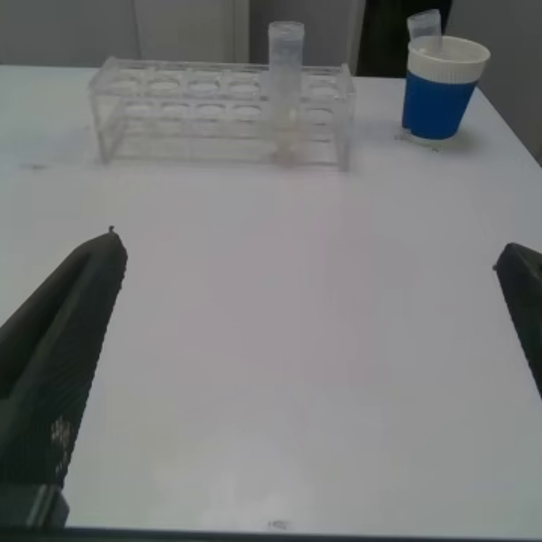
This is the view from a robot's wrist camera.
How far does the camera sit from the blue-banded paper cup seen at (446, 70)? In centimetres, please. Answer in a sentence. The z-distance from the camera to the blue-banded paper cup seen at (446, 70) is 45.6 cm.
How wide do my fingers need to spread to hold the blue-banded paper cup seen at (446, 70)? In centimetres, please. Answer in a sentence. The width of the blue-banded paper cup seen at (446, 70) is 6.3 cm.
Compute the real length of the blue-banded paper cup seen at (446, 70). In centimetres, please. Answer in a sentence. The length of the blue-banded paper cup seen at (446, 70) is about 10.4 cm.
